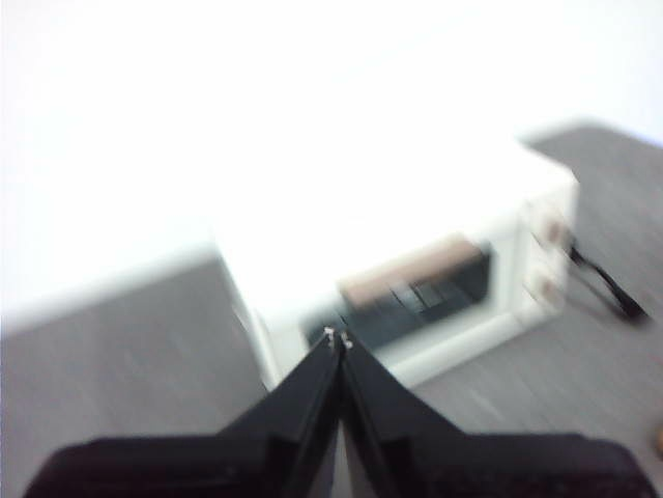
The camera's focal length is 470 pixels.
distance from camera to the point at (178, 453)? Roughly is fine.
Approx. 2 in.
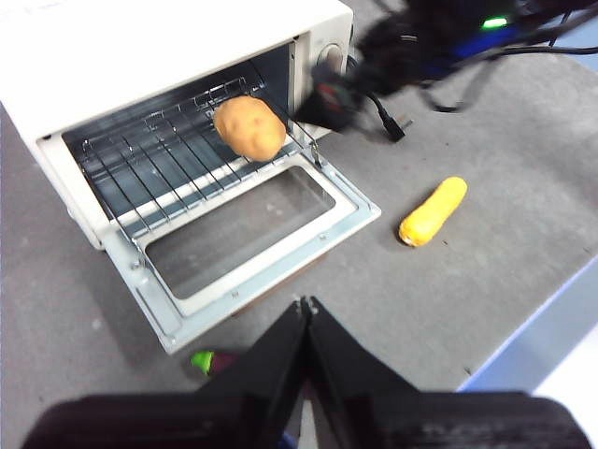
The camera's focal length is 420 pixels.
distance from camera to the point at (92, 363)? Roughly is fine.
Approx. 18 in.
